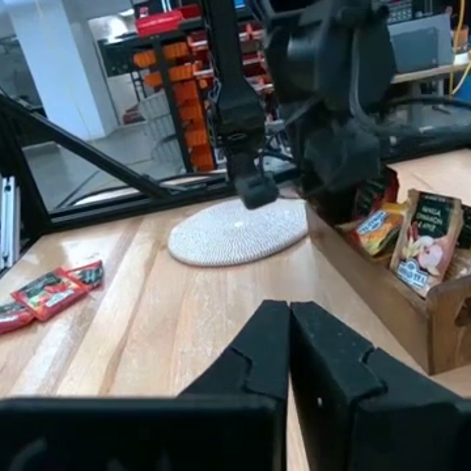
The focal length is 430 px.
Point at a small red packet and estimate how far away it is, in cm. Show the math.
Pixel: (55, 289)
Edges: (28, 308), (72, 278)
Apparent size = √((72 - 28)² + (308 - 278)²) = 53 px
True size ≈ 6.0 cm
Depth = focal length · true size / apparent size = 430 · 6.0 / 53 = 48.7 cm
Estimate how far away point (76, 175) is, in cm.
353.6
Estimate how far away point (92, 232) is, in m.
0.675
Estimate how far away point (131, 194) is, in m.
0.734
